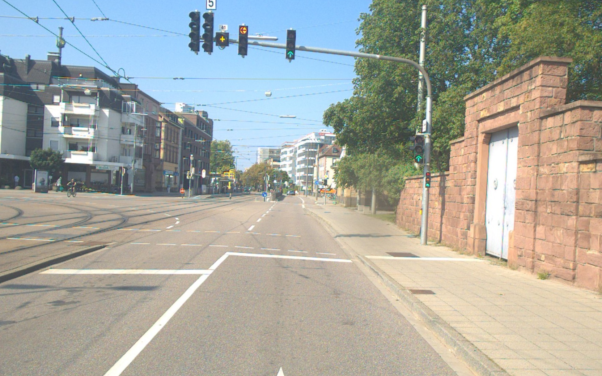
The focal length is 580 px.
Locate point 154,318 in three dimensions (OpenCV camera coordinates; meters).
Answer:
(-1.69, 1.43, 6.76)

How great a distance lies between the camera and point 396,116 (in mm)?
30652

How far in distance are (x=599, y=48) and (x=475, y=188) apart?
7639 mm

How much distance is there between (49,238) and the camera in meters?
15.7

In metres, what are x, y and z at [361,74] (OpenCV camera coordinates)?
(2.80, -4.94, 26.72)

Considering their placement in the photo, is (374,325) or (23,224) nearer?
(374,325)

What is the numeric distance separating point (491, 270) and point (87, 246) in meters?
9.42

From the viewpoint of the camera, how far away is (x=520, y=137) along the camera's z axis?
493 inches

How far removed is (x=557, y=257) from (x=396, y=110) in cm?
2162

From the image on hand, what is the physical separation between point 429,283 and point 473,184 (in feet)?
20.0

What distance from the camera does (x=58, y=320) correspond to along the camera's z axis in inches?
262

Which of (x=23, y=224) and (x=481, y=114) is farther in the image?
(x=23, y=224)

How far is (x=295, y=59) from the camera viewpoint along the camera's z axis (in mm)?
17109

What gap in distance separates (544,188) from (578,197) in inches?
50.9

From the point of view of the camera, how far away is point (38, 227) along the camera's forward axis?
18.9 metres

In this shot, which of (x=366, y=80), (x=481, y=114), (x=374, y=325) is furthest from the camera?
(x=366, y=80)

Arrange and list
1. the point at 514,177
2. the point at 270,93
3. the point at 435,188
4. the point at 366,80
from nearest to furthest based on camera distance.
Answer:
the point at 514,177 < the point at 435,188 < the point at 366,80 < the point at 270,93

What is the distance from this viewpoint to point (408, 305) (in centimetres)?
801

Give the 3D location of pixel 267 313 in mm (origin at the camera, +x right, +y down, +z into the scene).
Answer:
(-411, 1471, 7204)

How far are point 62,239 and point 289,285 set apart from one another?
882 cm

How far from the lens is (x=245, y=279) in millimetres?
9751

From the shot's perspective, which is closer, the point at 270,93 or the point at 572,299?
the point at 572,299

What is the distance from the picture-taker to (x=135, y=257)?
1229 centimetres
